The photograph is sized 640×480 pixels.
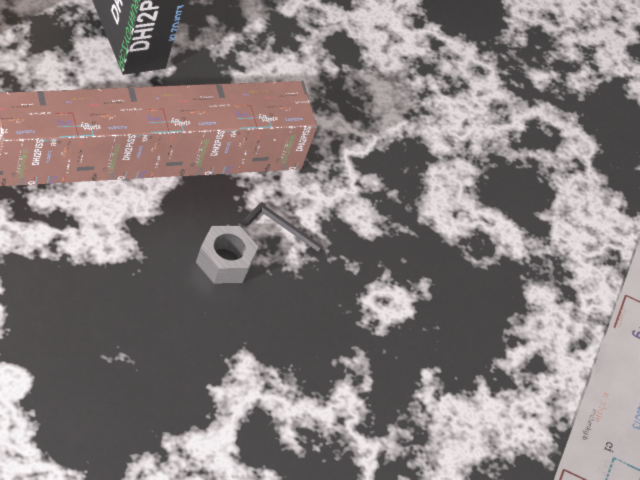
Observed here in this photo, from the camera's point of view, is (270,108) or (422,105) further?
(422,105)

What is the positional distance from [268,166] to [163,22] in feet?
0.380

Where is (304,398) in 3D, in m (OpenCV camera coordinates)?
(-0.009, 0.097, 1.197)

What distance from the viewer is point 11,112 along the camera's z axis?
1.209 m

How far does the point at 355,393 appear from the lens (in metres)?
1.208

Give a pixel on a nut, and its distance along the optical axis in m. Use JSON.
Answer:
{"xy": [231, 243], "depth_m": 1.242}

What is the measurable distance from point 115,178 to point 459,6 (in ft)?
1.034

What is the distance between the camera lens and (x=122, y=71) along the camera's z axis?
4.294 ft

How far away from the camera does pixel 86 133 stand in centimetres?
121.3

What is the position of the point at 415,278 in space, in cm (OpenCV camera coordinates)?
(6.2, 2.5, 127.1)

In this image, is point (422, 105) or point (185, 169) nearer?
point (185, 169)

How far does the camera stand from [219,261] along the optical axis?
48.02 inches

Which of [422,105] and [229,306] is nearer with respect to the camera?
[229,306]

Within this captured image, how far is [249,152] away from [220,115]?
3.6 cm

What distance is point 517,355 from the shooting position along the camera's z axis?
1.255 metres

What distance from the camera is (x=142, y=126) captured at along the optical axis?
1.227 metres

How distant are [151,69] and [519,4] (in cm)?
29.4

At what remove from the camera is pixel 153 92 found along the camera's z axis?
1.245 metres
